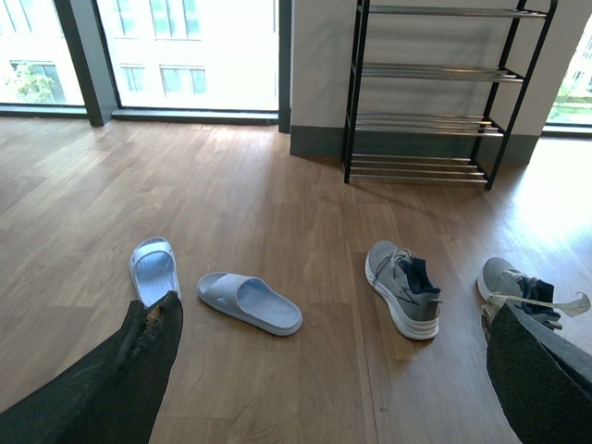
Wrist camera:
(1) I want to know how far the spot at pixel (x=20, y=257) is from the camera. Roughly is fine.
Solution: 876 millimetres
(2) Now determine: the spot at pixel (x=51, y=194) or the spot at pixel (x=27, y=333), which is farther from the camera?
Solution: the spot at pixel (x=51, y=194)
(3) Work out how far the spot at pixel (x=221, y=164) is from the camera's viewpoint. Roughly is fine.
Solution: 1364 millimetres
